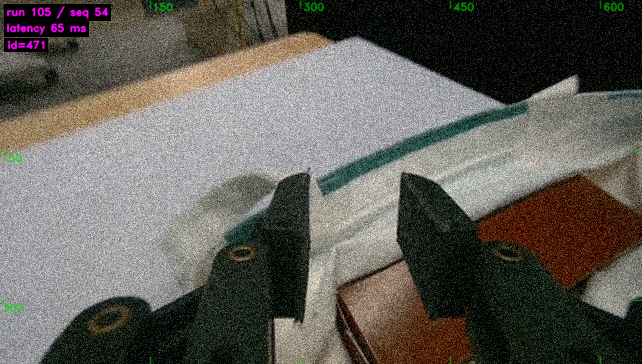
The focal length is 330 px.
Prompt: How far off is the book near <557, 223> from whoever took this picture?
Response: I'd say 18.4cm.

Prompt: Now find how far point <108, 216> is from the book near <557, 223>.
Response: Somewhere around 28.9cm.

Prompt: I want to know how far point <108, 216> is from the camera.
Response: 23.2cm, roughly.

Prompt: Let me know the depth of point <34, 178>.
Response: Roughly 25.5cm from the viewpoint.

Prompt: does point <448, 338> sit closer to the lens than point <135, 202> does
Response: Yes

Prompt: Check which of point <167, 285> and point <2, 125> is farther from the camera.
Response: It would be point <2, 125>.

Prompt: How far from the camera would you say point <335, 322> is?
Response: I'd say 14.6cm.

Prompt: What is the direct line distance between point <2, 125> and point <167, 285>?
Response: Close to 28.4cm.

